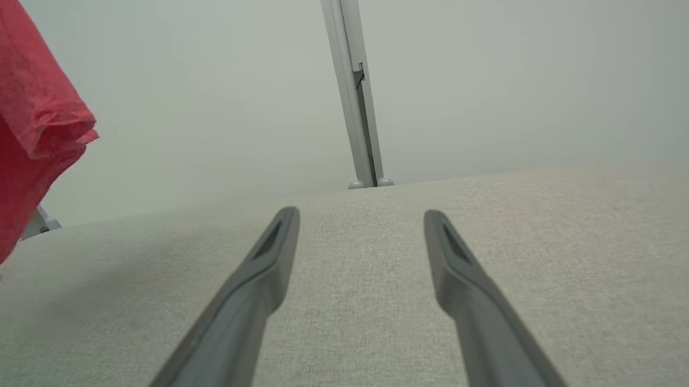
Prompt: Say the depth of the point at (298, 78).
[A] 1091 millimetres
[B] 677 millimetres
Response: [B]

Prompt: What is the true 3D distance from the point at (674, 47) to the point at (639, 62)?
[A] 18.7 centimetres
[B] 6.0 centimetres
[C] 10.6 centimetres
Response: [B]

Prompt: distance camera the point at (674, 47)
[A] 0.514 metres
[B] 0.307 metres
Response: [A]

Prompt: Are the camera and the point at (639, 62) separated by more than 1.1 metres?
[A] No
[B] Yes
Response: [A]

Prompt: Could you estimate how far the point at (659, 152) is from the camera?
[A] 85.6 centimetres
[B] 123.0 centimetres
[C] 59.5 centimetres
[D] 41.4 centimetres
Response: [C]

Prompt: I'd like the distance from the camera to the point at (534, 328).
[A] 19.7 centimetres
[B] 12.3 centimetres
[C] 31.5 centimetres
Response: [A]

